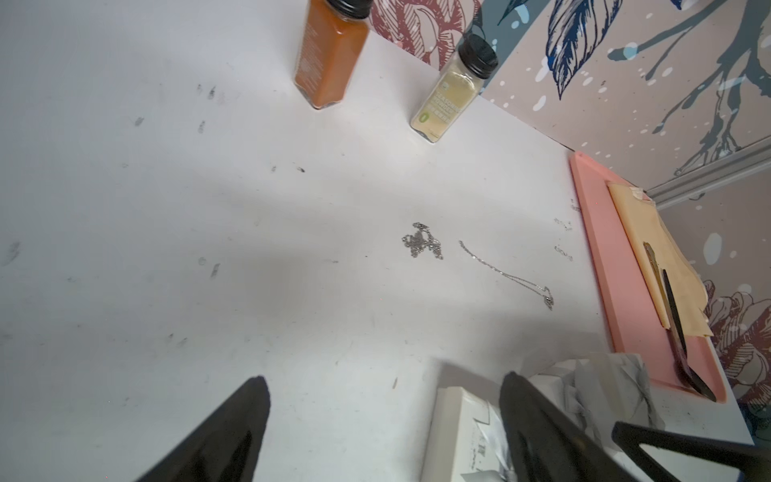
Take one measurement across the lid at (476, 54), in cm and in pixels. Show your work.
Physical size: about 4.0 cm
Edge pixels: (463, 41), (492, 71)
Size in pixels = sqrt((492 - 463)^2 + (71 - 41)^2) = 42 px
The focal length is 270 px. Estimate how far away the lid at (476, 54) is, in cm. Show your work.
Distance = focal length * physical size / size in pixels = 270 * 4.0 / 42 = 25.7 cm
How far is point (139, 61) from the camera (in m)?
0.223
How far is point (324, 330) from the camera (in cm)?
21.1
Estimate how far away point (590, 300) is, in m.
0.385
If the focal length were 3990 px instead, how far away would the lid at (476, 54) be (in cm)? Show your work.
Distance = focal length * physical size / size in pixels = 3990 * 4.0 / 42 = 380.0 cm
